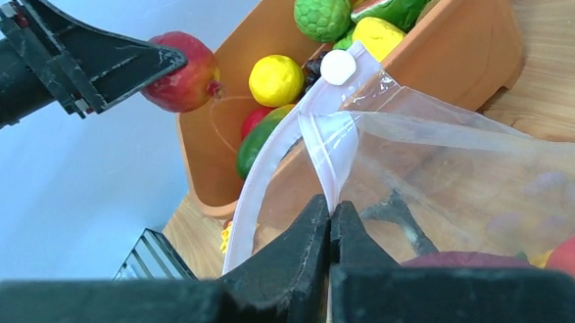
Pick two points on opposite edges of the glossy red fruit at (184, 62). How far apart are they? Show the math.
Physical span ≈ 7.2 cm
Endpoints: (178, 111), (189, 34)
Apparent span = √((189 - 178)² + (111 - 34)²) = 78 px
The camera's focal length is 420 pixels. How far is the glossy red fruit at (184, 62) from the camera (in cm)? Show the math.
Depth = focal length · physical span / apparent span = 420 · 7.2 / 78 = 38.8 cm
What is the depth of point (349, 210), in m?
0.126
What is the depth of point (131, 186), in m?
0.763
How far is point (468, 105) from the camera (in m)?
0.432
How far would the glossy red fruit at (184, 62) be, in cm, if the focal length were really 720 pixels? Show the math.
Depth = focal length · physical span / apparent span = 720 · 7.2 / 78 = 66.5 cm
